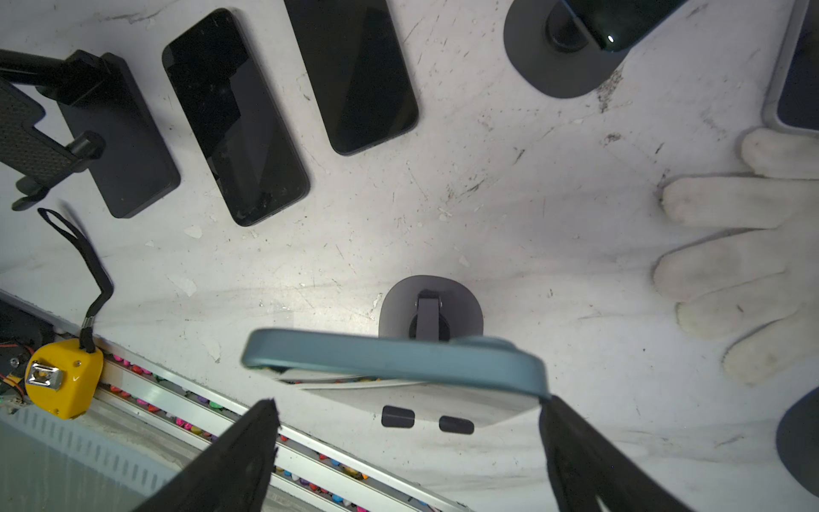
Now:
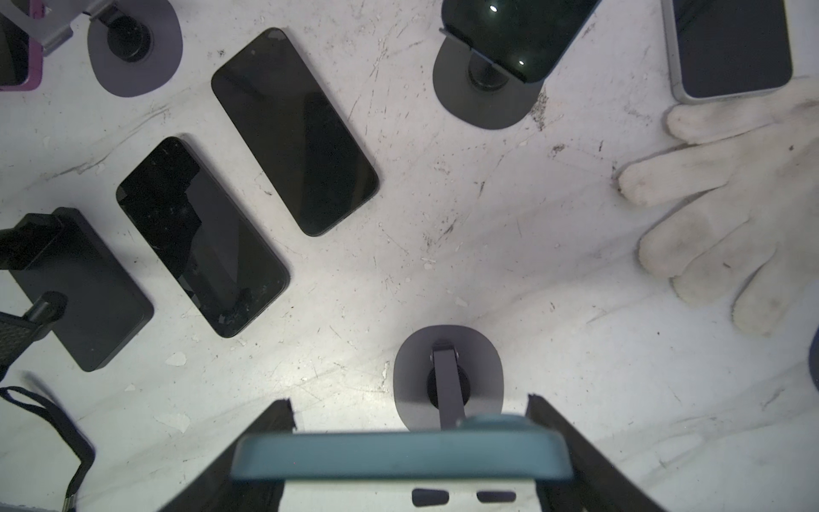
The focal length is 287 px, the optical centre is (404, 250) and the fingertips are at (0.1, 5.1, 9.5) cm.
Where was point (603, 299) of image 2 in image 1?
[602, 302]
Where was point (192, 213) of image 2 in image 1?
[230, 96]
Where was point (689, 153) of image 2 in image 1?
[751, 183]
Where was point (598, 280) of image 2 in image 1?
[604, 283]
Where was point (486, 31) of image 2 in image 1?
out of view
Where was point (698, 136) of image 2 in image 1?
[769, 168]
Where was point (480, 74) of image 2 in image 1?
[558, 29]
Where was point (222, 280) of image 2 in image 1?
[246, 172]
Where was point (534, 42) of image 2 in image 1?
[629, 4]
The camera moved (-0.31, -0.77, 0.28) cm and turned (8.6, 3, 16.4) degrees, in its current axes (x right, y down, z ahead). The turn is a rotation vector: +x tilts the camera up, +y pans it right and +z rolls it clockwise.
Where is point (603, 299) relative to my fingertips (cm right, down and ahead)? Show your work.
Same point in image 1: (602, 302)
Lens distortion: small
Corrected for the turn = (602, 302) rotated by (-8.6, -3, -16.4) degrees = (597, 288)
Disparity in y = 288 - 299 = -11 px
Pixels from centre = 288 - 250 = 38 px
Depth = (focal length * move down - pixels from centre * move ahead) / disparity = (287 * (-0.77) - 38 * 0.28) / (-11) = (-220.99 - 10.64) / (-11) = -231.63 / (-11) = 21.1 cm
Right of the camera: about 14.7 cm
Down from the camera: about 3.4 cm
From the fingertips = (right, down, depth) - fingertips = (14.7, 3.4, 21.1) - (0.1, 5.1, 9.5) = (14.6, -1.7, 11.6) cm
Between the fingers? no
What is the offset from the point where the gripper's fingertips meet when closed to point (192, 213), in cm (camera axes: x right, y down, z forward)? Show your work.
Same point in image 1: (230, 96)
Lens distortion: small, but non-square pixels can throw off triangulation
Depth by eye: about 22.7 cm
Right of the camera: about -16.8 cm
Down from the camera: about -2.7 cm
From the fingertips = (right, down, depth) - fingertips = (-16.8, -2.7, 22.7) - (0.1, 5.1, 9.5) = (-16.9, -7.8, 13.2) cm
Between the fingers? no
